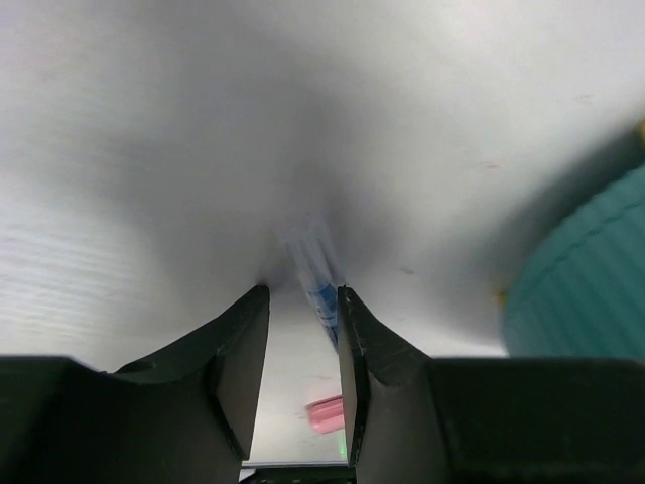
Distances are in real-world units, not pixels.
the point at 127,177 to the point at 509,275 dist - 0.15 m.
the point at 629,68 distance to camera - 0.10 m.
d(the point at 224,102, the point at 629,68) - 0.10 m.
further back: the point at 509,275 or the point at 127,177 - The point at 509,275.
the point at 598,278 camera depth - 0.11 m.
